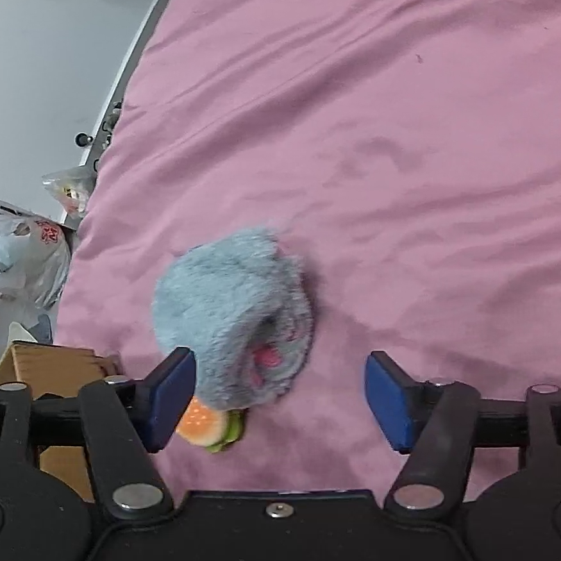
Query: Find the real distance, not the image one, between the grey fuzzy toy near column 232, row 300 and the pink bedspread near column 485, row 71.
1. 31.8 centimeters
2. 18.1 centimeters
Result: 2
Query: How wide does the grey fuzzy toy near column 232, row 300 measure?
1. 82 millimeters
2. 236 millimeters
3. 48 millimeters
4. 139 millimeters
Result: 1
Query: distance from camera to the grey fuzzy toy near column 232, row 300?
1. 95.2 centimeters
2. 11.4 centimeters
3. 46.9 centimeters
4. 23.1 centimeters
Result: 4
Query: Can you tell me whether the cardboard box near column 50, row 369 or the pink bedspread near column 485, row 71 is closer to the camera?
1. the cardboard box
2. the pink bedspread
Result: 2
